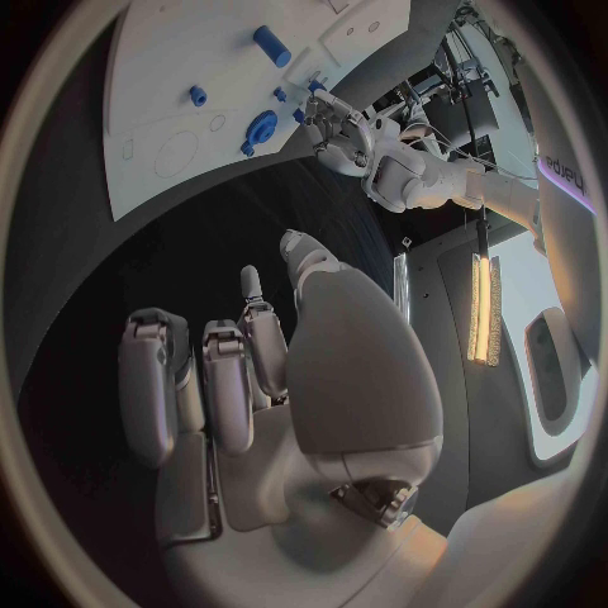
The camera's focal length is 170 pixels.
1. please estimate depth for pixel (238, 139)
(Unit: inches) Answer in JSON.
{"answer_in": 9.2}
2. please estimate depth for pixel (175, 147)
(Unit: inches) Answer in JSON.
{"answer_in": 5.6}
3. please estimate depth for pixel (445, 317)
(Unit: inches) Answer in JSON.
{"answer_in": 58.5}
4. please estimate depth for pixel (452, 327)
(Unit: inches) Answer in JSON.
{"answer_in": 53.5}
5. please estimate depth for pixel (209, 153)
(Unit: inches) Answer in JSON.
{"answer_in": 8.2}
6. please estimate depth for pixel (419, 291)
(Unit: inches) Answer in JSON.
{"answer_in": 75.8}
